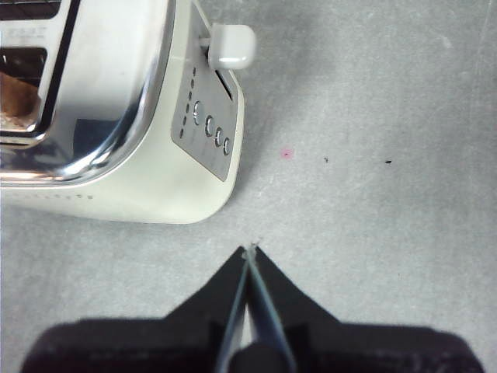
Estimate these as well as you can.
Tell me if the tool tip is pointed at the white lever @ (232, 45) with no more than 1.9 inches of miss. no
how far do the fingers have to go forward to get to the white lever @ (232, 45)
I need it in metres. I'd say 0.113 metres.
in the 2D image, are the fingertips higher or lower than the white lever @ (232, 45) In the 2D image, the fingertips appear lower than the white lever @ (232, 45).
